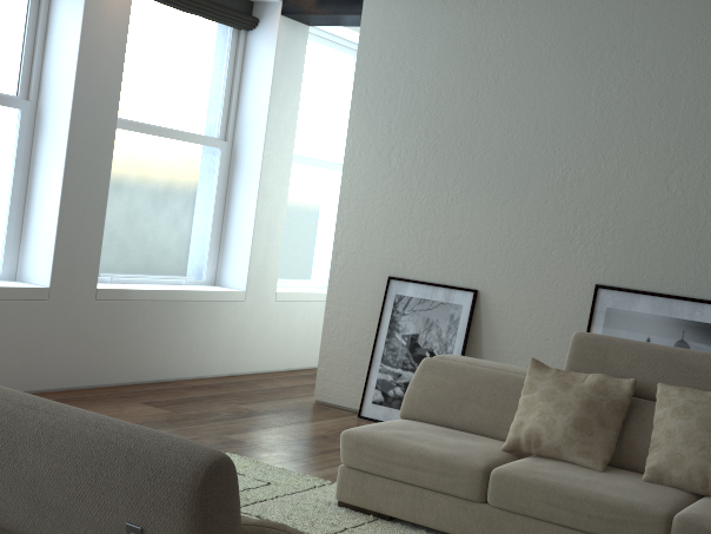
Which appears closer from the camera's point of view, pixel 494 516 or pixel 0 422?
pixel 0 422

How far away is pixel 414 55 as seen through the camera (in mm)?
7270

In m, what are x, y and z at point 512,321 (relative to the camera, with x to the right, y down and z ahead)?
(1.03, 0.35, 6.80)

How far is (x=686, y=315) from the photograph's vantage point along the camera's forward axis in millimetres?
6142

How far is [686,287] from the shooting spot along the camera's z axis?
6184 millimetres

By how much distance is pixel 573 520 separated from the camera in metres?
4.22

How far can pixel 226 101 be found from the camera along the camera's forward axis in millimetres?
8442

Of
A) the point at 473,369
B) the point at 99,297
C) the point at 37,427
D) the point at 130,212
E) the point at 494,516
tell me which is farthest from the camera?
the point at 130,212

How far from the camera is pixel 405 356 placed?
280 inches

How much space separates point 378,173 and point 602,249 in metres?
1.75

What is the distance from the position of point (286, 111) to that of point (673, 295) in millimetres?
3680

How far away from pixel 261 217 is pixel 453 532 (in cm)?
436

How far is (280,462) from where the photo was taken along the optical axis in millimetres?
5675

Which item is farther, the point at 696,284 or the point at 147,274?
the point at 147,274

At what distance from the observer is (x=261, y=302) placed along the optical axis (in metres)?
8.58

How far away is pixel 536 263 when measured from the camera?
672 centimetres

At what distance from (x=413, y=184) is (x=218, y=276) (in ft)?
6.92

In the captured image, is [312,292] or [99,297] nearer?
[99,297]

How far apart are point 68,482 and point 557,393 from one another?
3.28 metres

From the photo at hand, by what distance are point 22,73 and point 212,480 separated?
5.69 metres

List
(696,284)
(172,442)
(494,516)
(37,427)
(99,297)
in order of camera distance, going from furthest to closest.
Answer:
(99,297), (696,284), (494,516), (37,427), (172,442)

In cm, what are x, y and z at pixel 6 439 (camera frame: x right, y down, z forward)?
(-62, 31, 190)

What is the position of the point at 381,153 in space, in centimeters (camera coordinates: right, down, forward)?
(19, -80, 739)
